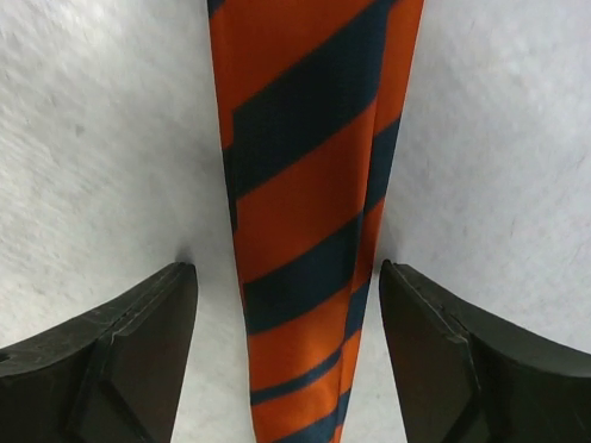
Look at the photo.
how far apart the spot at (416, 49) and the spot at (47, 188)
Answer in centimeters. 10.5 cm
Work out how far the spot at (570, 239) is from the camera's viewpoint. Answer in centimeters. 14.9 cm
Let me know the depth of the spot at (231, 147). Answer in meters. 0.115 m
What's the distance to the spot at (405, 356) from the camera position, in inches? 4.7 in
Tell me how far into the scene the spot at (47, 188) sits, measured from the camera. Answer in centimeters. 12.9 cm
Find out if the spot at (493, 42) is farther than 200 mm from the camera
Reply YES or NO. NO
